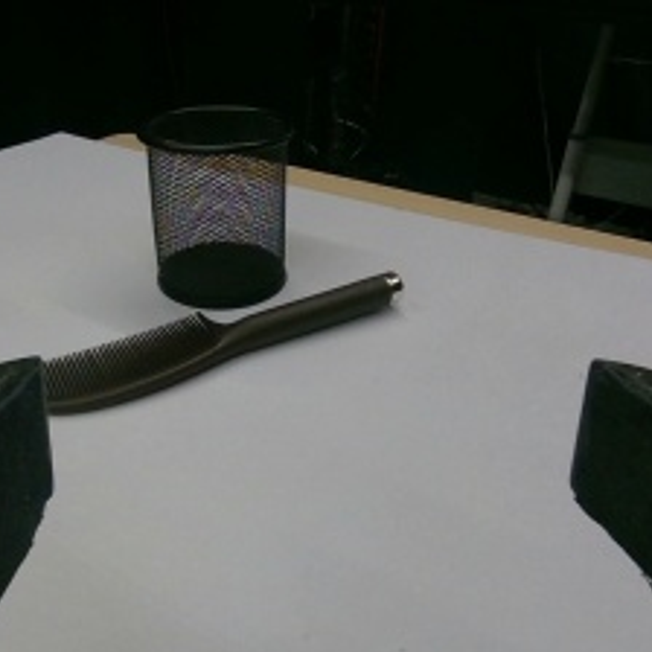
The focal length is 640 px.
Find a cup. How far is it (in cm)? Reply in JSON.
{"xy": [216, 146], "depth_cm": 32.5}
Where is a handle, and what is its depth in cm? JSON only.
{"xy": [356, 298], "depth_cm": 35.8}
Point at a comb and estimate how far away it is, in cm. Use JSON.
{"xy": [117, 371], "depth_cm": 32.0}
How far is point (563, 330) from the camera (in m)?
0.359
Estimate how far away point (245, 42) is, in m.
1.728
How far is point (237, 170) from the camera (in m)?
0.336
